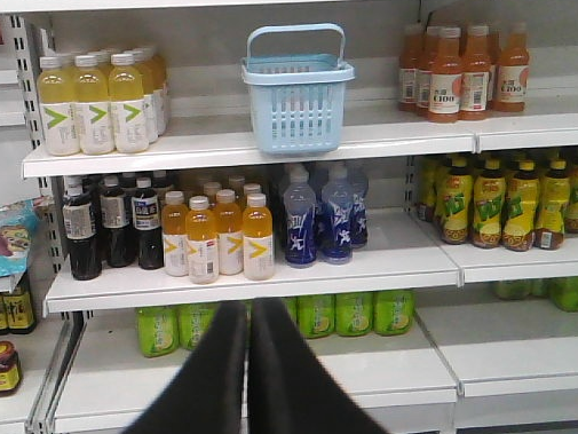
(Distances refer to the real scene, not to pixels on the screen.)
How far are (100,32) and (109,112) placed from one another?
36.3 centimetres

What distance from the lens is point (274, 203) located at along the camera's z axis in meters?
1.359

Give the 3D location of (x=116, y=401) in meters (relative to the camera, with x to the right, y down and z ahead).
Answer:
(-0.386, 0.412, 1.256)

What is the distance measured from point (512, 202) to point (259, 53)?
67.1 centimetres

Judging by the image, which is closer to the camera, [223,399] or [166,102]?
[223,399]

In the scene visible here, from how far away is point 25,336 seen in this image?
1.467m

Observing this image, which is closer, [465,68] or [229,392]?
[229,392]

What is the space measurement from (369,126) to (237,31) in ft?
1.329

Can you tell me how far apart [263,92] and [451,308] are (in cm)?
79.1

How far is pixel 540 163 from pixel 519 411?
0.546 metres

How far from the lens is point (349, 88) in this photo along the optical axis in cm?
143.1

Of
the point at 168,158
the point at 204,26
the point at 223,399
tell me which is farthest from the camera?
the point at 204,26

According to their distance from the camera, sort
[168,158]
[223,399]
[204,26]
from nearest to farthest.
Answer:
[223,399], [168,158], [204,26]

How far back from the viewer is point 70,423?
121.2cm

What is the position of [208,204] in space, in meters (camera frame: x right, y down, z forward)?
(-0.181, -0.028, 1.257)

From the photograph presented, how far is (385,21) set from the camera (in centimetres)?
139.5

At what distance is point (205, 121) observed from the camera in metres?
1.343

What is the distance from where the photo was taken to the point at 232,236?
1.209 metres

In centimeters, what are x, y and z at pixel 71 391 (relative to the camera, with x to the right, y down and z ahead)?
(-50.1, 40.1, 128.8)

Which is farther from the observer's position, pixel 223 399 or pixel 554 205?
pixel 554 205

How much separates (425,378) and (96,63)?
982 millimetres

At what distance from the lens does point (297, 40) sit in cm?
138.0

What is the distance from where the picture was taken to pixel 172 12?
130.9cm
